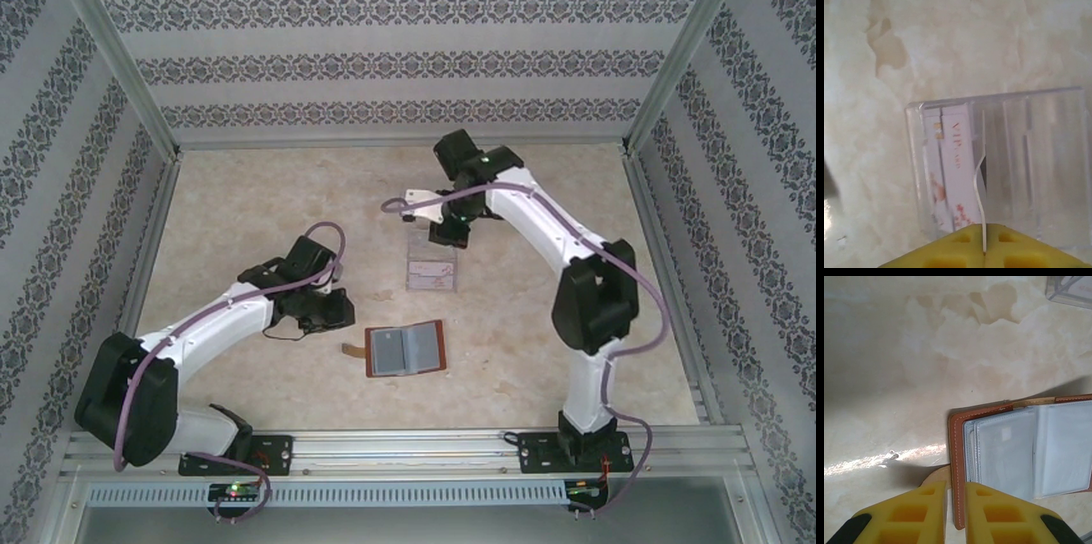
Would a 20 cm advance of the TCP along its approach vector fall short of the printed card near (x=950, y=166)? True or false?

false

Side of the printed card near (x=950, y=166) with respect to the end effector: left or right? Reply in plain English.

To reach the printed card near (x=950, y=166), the hand has to go left.

